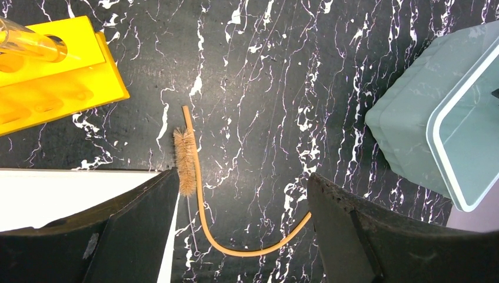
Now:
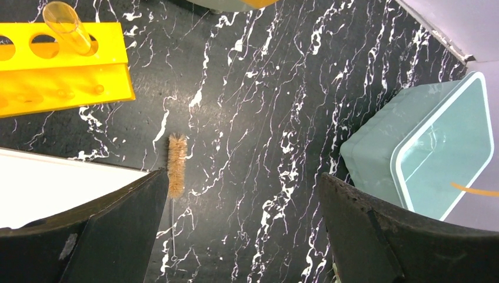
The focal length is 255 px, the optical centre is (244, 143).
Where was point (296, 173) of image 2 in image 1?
[318, 151]
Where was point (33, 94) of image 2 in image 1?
[19, 110]
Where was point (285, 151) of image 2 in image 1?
[302, 129]
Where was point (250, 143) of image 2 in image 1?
[262, 126]
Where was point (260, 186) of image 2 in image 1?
[279, 170]
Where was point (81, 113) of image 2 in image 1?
[75, 121]
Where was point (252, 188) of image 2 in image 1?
[270, 173]
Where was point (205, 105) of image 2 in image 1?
[207, 91]
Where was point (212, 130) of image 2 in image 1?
[219, 117]
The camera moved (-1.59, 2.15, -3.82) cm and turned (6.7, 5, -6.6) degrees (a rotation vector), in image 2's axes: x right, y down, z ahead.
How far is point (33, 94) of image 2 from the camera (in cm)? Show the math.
In image 1: (19, 110)
Lens distortion: small
With the camera's turn undone = (19, 110) rotated by (-6.7, -5, 6.6) degrees = (-16, 110)
Parallax in x = -16 - 33 = -49 px
Pixels from centre = -16 - 244 = -260 px
Depth = (focal length * move right - pixels from centre * move ahead) / parallax = (255 * (-1.59) - (-260) * (-3.82)) / (-49) = (-405.45 - 993.2) / (-49) = -1398.65 / (-49) = 28.5 cm
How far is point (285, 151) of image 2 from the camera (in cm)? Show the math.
In image 1: (302, 129)
Lens distortion: small
With the camera's turn undone = (302, 129) rotated by (-6.7, -5, 6.6) degrees = (279, 164)
Parallax in y = 164 - 151 = 13 px
Pixels from centre = 164 - 143 = 21 px
Depth = (focal length * move down - pixels from centre * move ahead) / parallax = (255 * 2.15 - 21 * (-3.82)) / 13 = (548.25 - (-80.22)) / 13 = 628.47 / 13 = 48.3 cm
